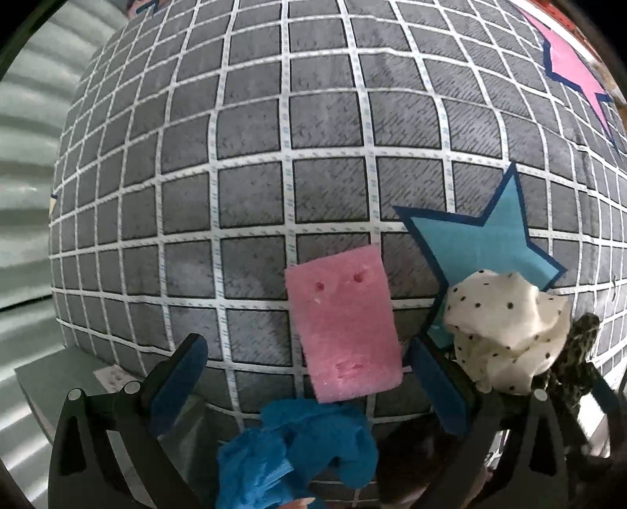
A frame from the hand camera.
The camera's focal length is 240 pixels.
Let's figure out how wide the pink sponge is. 3.7 cm.
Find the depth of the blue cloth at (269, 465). 7.6 cm.
